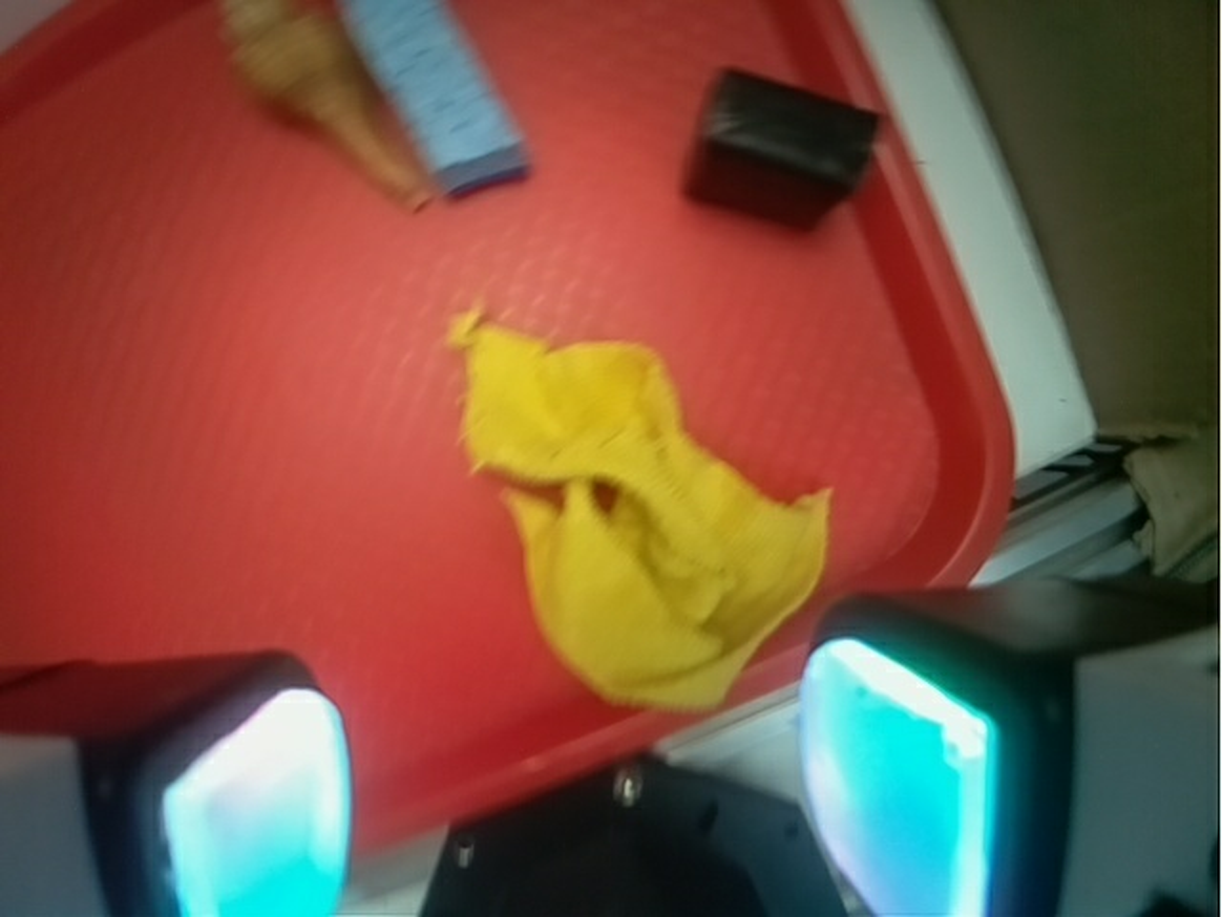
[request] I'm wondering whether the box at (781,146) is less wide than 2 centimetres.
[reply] No
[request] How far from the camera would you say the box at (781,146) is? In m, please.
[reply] Estimated at 0.167 metres.
